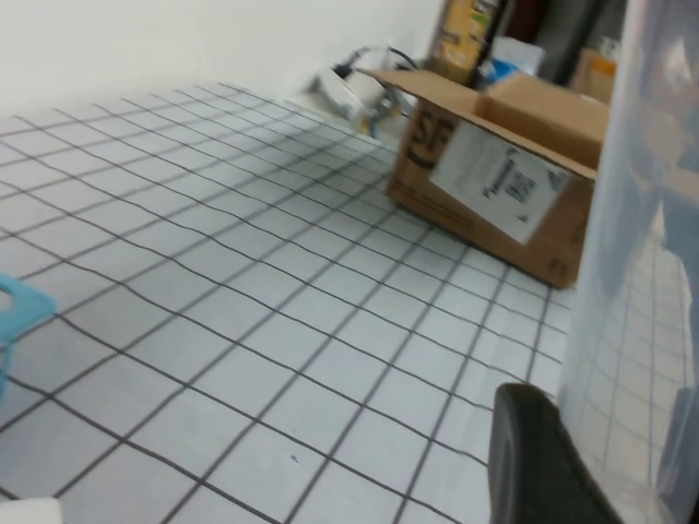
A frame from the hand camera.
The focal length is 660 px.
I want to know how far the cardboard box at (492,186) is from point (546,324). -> About 133 mm.
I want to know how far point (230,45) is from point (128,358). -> About 629 mm.
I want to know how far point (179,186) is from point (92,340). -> About 225 mm.
